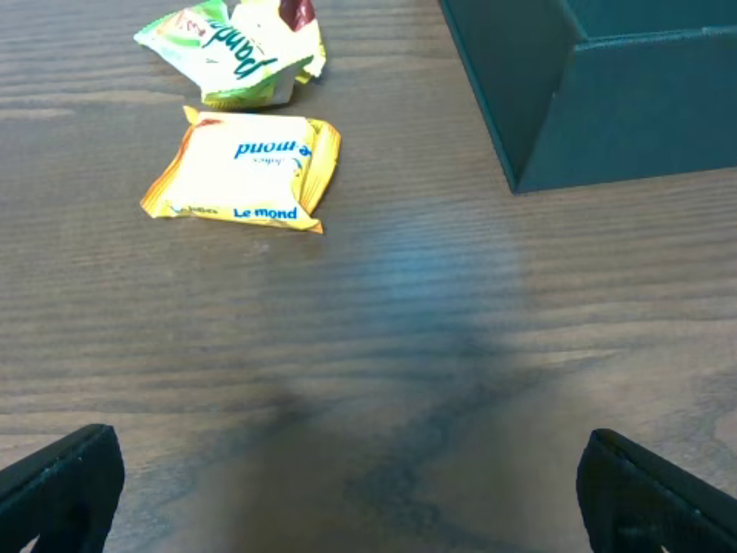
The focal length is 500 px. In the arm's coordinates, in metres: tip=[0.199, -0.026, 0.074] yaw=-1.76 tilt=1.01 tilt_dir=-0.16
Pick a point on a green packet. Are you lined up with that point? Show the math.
Green packet: at (241, 66)
Spot straight below the gripper: (351, 508)
Gap right in the picture ≈ -0.052 m
Gap up in the picture ≈ 0.188 m
Picture right, in the arm's axes = (cos(yaw), sin(yaw)) = (cos(-1.76), sin(-1.76)) = (-0.188, -0.982)
Picture up, in the arm's axes = (-sin(yaw), cos(yaw)) = (0.982, -0.188)
Move = gap right × picture right + gap up × picture up = -0.052 × (-0.188, -0.982) + 0.188 × (0.982, -0.188) = (0.194, 0.016) m
New position = tip + move = (0.199, -0.026) + (0.194, 0.016) = (0.393, -0.010) m
Distance to move = √(0.194² + 0.016²) = 0.195 m
Lined up (within 0.02 m)? 0.195 ≥ 0.02, so no
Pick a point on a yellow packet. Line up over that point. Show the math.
Yellow packet: at (247, 174)
Spot straight below the gripper: (351, 508)
Gap right in the picture ≈ -0.044 m
Gap up in the picture ≈ 0.130 m
Picture right, in the arm's axes = (cos(yaw), sin(yaw)) = (cos(-1.76), sin(-1.76)) = (-0.188, -0.982)
Picture up, in the arm's axes = (-sin(yaw), cos(yaw)) = (0.982, -0.188)
Move = gap right × picture right + gap up × picture up = -0.044 × (-0.188, -0.982) + 0.130 × (0.982, -0.188) = (0.136, 0.019) m
New position = tip + move = (0.199, -0.026) + (0.136, 0.019) = (0.335, -0.007) m
Distance to move = √(0.136² + 0.019²) = 0.137 m
Already lined up (within 0.02 m)? 0.137 ≥ 0.02, so no
